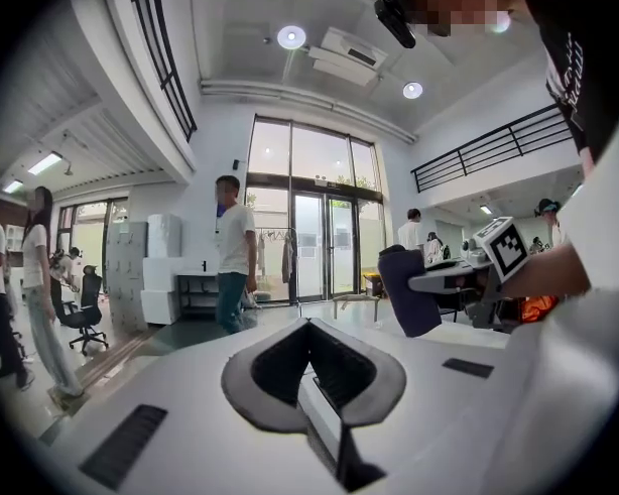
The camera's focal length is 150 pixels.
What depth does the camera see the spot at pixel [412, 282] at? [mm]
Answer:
About 209 mm.
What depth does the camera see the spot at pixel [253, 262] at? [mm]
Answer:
About 1211 mm.
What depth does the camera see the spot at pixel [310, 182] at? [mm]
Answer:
About 3158 mm.
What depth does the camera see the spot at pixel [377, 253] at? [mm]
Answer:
About 3700 mm.
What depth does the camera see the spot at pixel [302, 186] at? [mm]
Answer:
About 3106 mm.
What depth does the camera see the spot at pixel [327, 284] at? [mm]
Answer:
About 3193 mm.
